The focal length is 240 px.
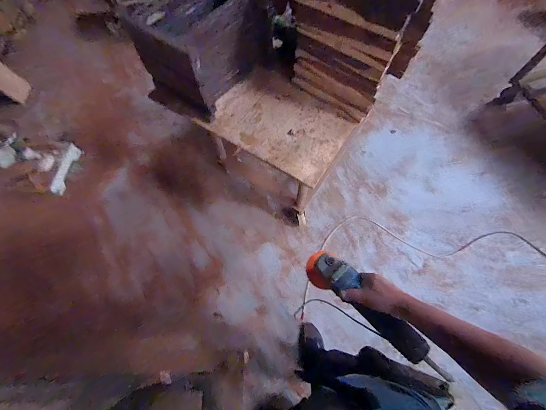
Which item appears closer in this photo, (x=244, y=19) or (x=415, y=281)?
(x=244, y=19)

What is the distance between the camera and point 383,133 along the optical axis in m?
1.723

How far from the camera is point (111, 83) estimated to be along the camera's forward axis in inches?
79.67

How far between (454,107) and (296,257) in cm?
164.0

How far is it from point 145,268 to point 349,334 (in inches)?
46.45

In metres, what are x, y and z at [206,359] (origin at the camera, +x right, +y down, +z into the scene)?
(-0.279, 0.651, 1.015)

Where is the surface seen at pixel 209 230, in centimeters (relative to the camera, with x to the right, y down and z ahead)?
(-39.1, 15.5, 149.1)

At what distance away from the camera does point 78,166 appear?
1696 mm

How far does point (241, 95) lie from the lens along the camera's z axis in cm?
96.6

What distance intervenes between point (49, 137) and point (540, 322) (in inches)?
117.41

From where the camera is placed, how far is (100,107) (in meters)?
1.947

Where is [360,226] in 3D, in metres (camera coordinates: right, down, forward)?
(0.531, 0.130, 1.464)

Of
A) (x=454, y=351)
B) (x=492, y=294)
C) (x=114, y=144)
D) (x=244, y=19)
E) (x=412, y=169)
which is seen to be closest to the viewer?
(x=454, y=351)

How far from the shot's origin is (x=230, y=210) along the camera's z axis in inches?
60.08

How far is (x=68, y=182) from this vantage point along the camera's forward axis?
1.627 m

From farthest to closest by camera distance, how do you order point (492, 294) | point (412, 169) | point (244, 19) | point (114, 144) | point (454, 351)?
1. point (114, 144)
2. point (412, 169)
3. point (492, 294)
4. point (244, 19)
5. point (454, 351)

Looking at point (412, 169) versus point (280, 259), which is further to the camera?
point (412, 169)

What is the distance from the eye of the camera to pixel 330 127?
0.890 metres

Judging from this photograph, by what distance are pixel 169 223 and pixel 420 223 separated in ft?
5.136

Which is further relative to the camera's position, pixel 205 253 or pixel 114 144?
pixel 114 144

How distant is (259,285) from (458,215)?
4.197 feet

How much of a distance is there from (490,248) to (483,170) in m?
0.554

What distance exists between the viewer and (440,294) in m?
1.306
